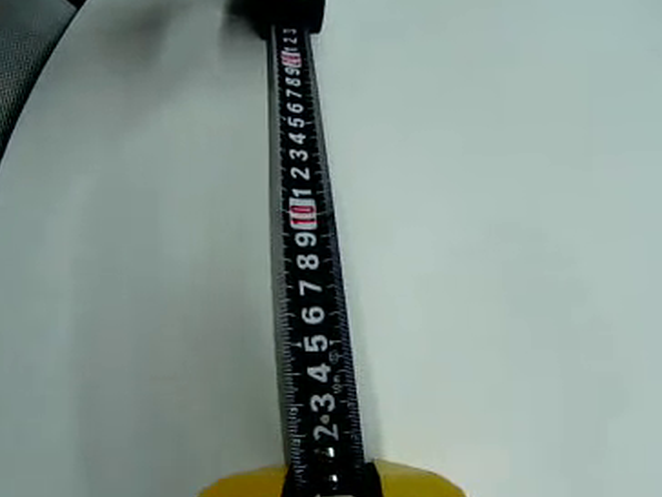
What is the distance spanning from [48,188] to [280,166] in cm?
14.2

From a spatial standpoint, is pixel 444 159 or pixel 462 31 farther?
pixel 462 31

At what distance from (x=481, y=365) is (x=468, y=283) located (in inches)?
1.29

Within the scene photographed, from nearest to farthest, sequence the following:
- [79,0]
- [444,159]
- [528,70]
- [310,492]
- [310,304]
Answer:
[310,492] < [310,304] < [444,159] < [528,70] < [79,0]

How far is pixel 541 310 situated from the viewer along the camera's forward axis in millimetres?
142

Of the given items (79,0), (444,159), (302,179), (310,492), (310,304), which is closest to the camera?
(310,492)

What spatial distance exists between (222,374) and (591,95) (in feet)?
0.88

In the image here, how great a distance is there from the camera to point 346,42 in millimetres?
209

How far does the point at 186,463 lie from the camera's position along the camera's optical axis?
0.393 feet

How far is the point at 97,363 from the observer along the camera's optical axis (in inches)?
5.33

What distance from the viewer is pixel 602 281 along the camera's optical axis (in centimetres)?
14.6

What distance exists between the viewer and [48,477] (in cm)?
11.3

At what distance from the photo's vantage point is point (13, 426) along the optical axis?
0.397ft

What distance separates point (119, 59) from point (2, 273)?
6.42 inches

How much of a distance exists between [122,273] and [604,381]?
0.707 ft

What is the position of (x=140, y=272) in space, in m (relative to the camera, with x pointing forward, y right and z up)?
(0.152, -0.082, -0.009)

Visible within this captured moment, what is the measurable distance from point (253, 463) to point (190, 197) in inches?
4.56

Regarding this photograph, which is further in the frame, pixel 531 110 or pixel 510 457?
pixel 531 110

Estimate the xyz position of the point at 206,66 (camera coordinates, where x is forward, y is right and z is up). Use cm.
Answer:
(20.5, -7.3, 11.1)

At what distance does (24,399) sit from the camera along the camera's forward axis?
0.13 m

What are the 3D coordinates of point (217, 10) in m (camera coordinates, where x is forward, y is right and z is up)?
(0.235, -0.080, 0.176)

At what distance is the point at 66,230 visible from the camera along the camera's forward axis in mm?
162

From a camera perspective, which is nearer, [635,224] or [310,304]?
[310,304]
